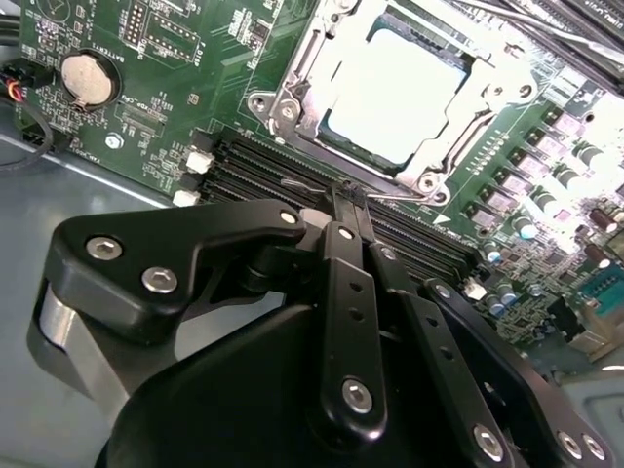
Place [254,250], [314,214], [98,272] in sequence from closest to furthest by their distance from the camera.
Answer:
[98,272]
[254,250]
[314,214]

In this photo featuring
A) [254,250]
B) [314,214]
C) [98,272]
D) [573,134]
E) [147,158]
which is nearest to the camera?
[98,272]

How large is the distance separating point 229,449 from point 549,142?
0.167 m

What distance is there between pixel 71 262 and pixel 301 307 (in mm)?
47

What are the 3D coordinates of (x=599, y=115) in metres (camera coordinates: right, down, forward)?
(0.121, -0.049, 0.160)

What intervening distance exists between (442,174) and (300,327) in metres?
0.117

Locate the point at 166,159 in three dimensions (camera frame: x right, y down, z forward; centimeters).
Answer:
(-6.8, -3.4, 18.0)

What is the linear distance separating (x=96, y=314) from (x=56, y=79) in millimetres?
141

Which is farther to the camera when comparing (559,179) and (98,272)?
(559,179)

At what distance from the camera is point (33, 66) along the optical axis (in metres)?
0.155

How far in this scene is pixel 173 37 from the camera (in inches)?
5.93

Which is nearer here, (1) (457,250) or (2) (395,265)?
(2) (395,265)

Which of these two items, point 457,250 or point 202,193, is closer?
point 202,193

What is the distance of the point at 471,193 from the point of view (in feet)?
0.597

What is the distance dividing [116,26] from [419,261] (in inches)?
6.78

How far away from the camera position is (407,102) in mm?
153

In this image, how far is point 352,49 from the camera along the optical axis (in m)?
0.144

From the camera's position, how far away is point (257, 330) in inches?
3.07

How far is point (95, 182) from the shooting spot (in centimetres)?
17.7

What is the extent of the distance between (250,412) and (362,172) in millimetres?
133

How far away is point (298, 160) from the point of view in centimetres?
17.7

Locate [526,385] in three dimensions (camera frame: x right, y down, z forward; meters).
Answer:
(0.051, 0.036, 0.090)

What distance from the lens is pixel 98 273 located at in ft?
0.219
